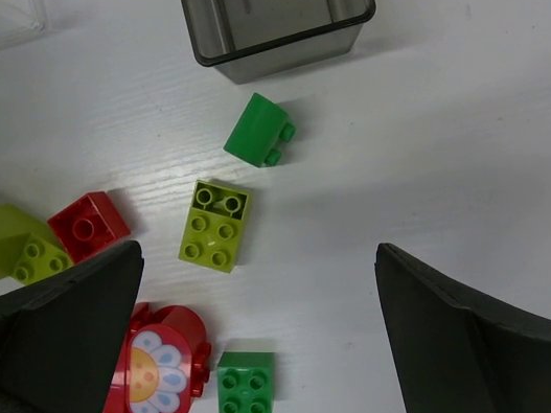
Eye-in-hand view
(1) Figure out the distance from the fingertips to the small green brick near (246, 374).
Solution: 120 mm from the fingertips.
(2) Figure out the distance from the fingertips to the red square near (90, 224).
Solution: 135 mm from the fingertips.
